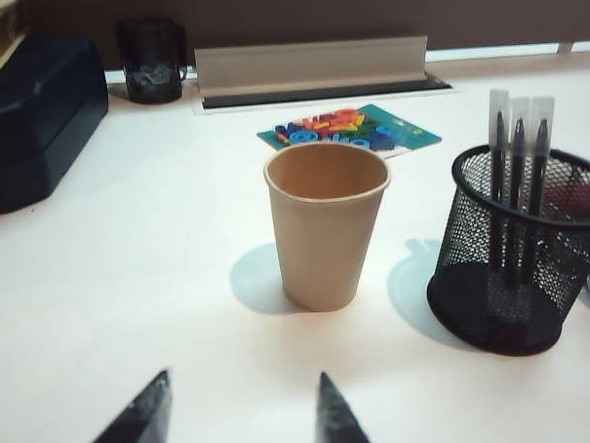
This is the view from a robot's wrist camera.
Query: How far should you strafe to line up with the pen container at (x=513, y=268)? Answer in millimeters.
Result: right by 129
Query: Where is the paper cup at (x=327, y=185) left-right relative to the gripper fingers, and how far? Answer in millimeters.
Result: right by 35
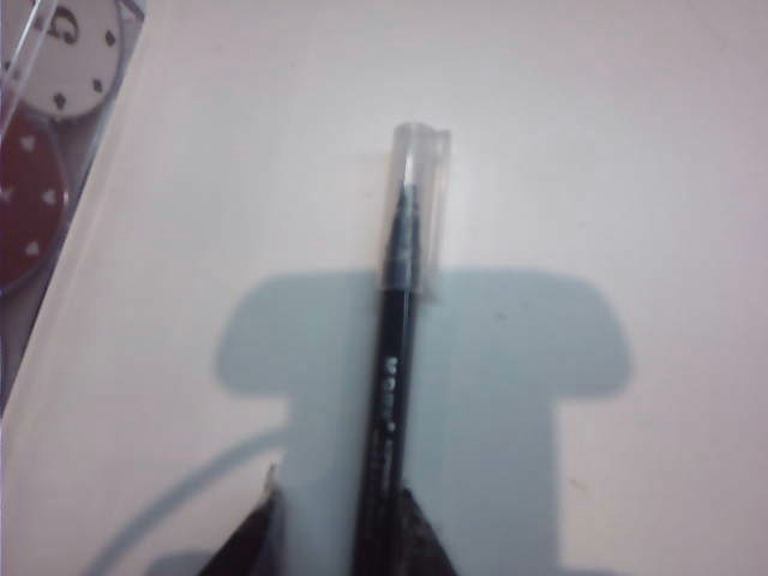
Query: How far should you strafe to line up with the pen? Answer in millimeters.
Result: right by 14
